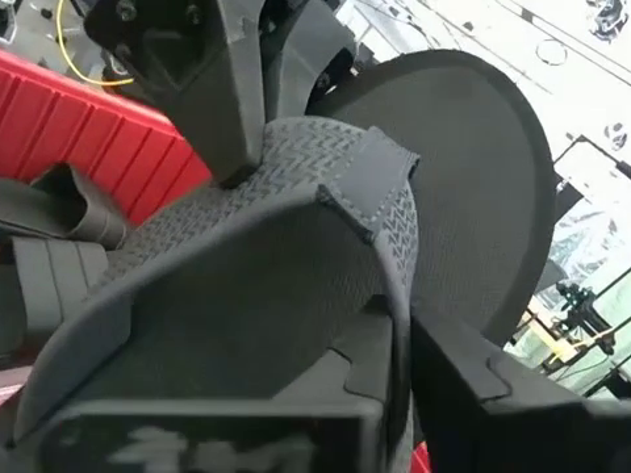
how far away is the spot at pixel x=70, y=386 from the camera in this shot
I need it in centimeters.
~11.0 centimeters

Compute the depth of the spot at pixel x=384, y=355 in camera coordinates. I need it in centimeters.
~7.1 centimeters

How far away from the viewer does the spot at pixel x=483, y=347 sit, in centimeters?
~7.2 centimeters

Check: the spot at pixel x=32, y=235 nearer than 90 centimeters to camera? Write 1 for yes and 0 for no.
1

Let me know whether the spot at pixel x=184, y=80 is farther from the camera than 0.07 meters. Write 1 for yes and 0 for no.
1

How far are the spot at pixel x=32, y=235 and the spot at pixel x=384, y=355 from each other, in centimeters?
~41.6 centimeters

